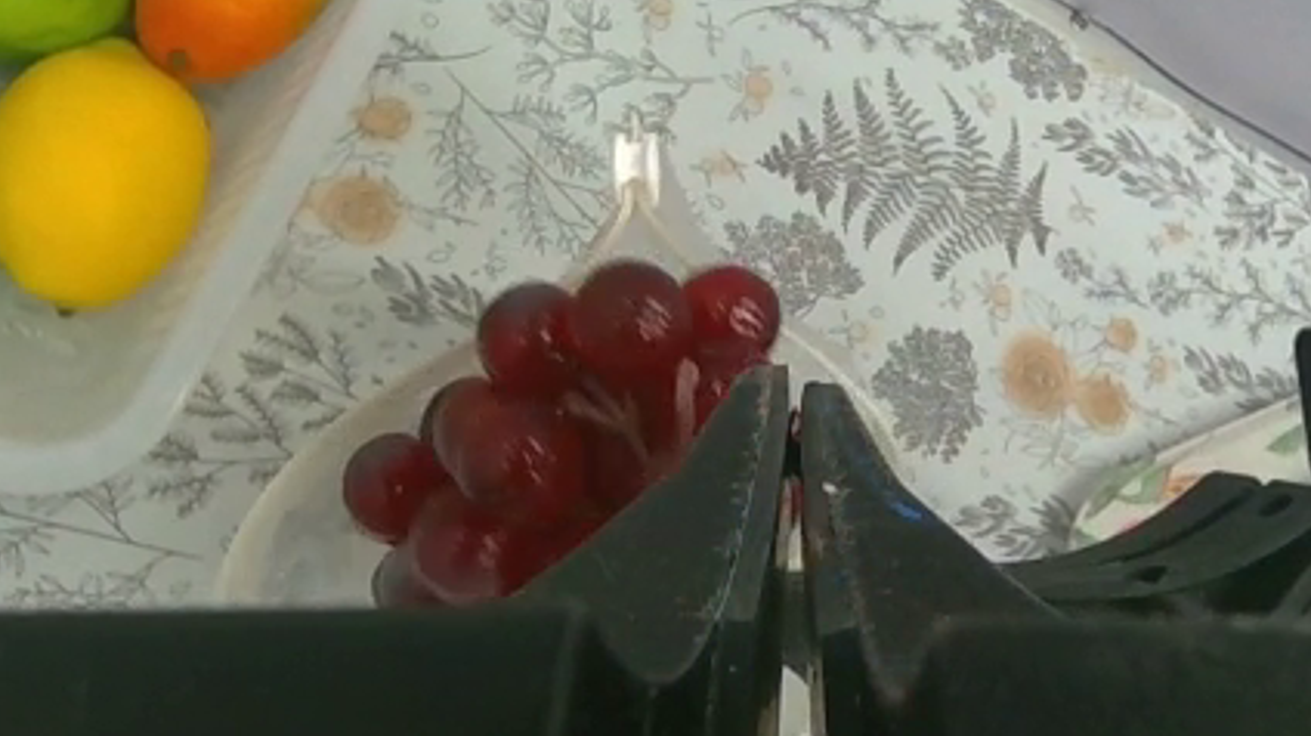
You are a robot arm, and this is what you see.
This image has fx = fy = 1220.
**Question:** After mirroring the image top-to-bottom, is the white slotted basket at (x=13, y=397) on the right or left side?
[A] left [B] right
**Answer:** [A] left

**Question:** For a person standing where the camera is and facing the same way, which hand, right or left, is farther from the white slotted basket at (x=13, y=397)?
[A] right [B] left
**Answer:** [A] right

**Question:** If this photo were printed as a transparency, would the yellow fruit at (x=97, y=143) appear on the left or right when viewed face-down?
[A] left [B] right
**Answer:** [B] right

